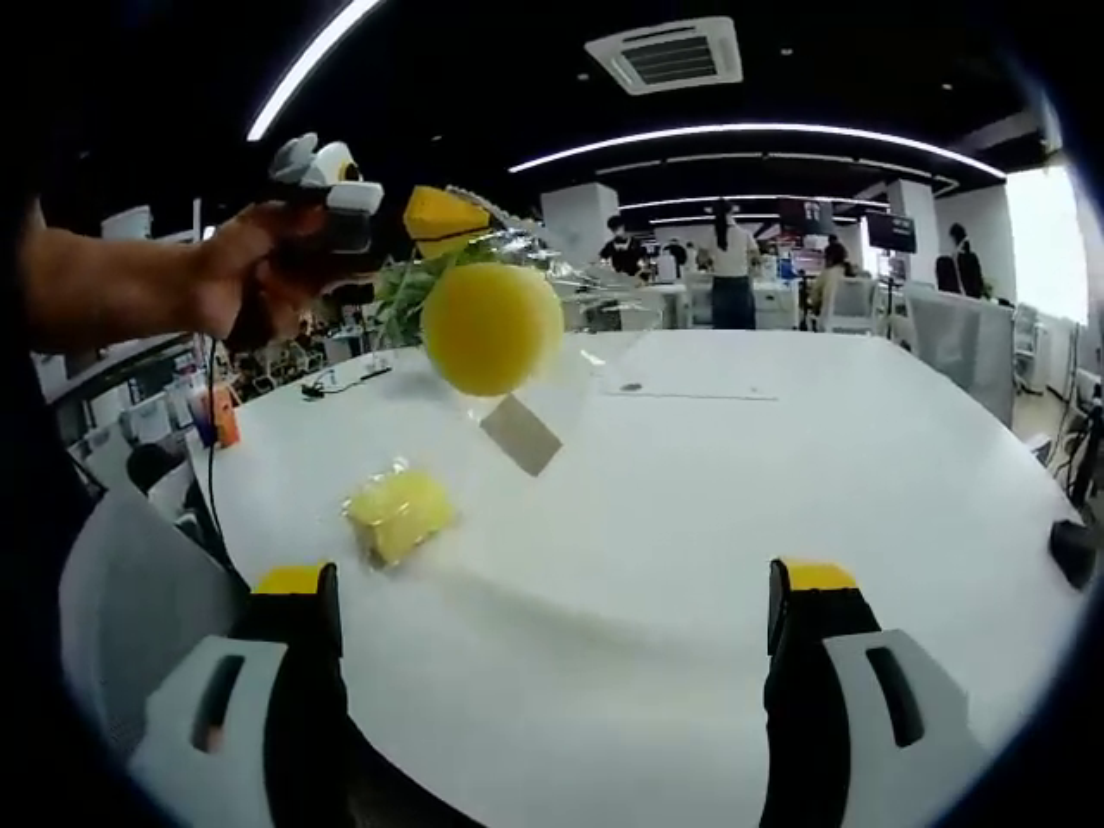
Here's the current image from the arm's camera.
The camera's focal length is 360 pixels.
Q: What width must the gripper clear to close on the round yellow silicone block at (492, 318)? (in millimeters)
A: 77 millimeters
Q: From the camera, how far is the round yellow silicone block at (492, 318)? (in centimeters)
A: It's 18.1 centimeters away.
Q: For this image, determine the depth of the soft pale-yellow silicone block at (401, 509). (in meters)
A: I'd estimate 0.288 meters.
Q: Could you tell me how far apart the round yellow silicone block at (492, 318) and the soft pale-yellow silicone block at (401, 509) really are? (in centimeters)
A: Straight line: 20.0 centimeters.
